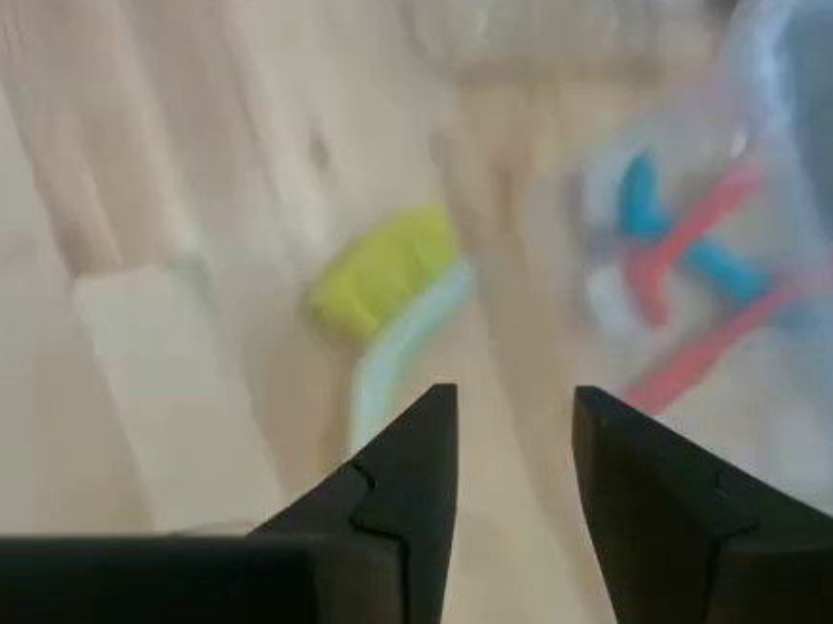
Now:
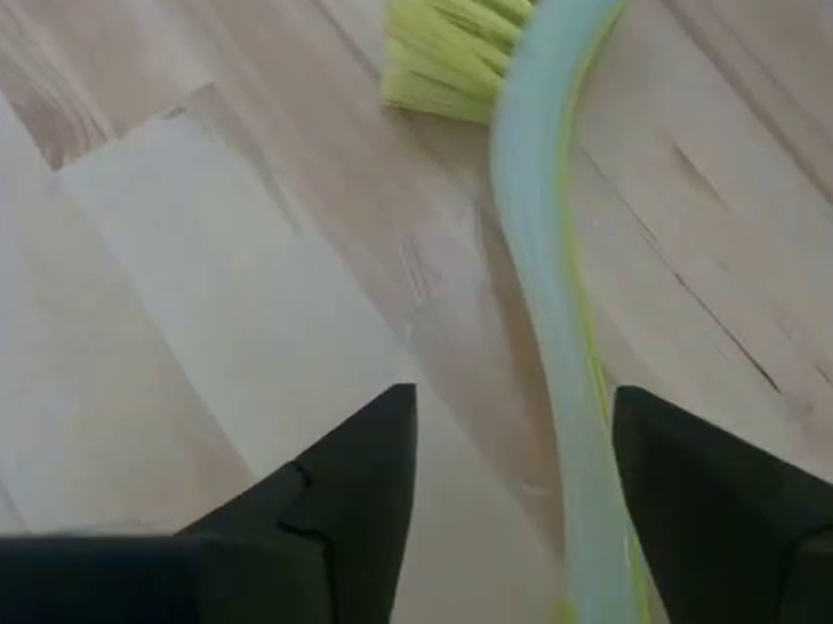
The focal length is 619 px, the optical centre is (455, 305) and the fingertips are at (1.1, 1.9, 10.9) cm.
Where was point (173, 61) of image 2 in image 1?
[175, 223]
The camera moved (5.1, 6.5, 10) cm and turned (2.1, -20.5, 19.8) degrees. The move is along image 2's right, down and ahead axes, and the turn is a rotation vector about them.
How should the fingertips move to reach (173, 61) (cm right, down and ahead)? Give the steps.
In image 1: (175, 223)
Lens distortion: small
With the camera's turn undone = (175, 223) rotated by (-2.1, 20.5, -19.8) degrees = (404, 307)
Parallax in y = 307 − 61 = 246 px
Pixels from centre = 307 − 305 = 2 px
Depth = (focal length × move down − pixels from centre × move ahead) / parallax = (619 × 6.5 − 2 × 10) / 246 = (4023.5 − 20) / 246 = 4003.5 / 246 = 16.3 cm
Right of the camera = (x − centre x) × depth / focal length = (173 − 455) × 16.3 / 619 = -7.4 cm
Down from the camera = (y − centre y) × depth / focal length = (61 − 305) × 16.3 / 619 = -6.4 cm
From the fingertips = (right, down, depth) − fingertips = (-7.4, -6.4, 16.3) − (1.1, 1.9, 10.9) = (-8.5, -8.3, 5.4) cm
Is that point where the fingertips would close? no
